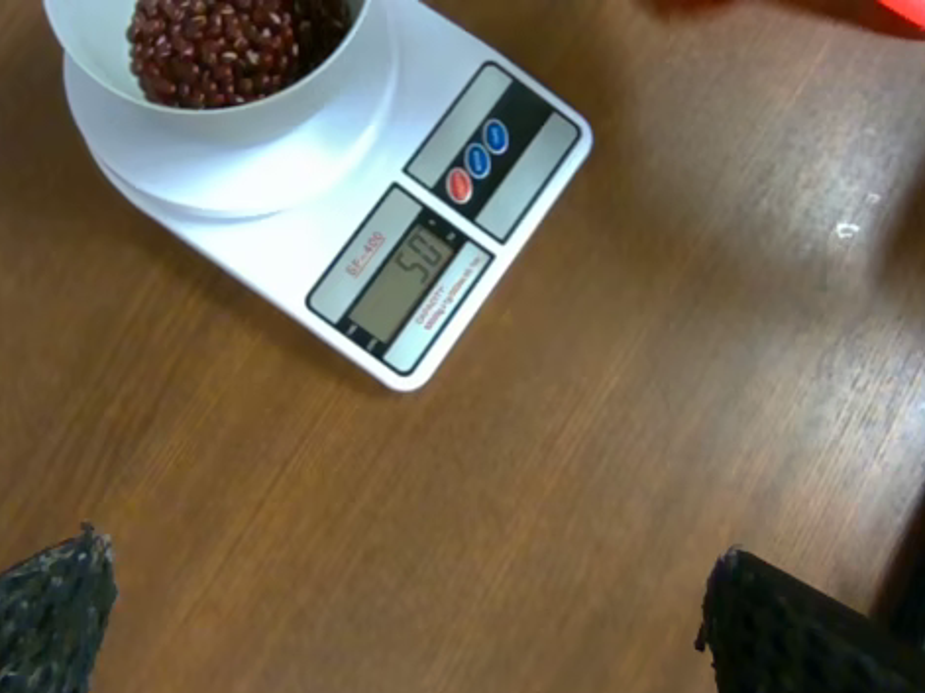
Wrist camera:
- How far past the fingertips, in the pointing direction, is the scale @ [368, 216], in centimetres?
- approximately 20.7 centimetres
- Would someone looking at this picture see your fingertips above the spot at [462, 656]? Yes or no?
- yes
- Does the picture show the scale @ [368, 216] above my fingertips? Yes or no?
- yes
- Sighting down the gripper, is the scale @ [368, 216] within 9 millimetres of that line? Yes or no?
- no
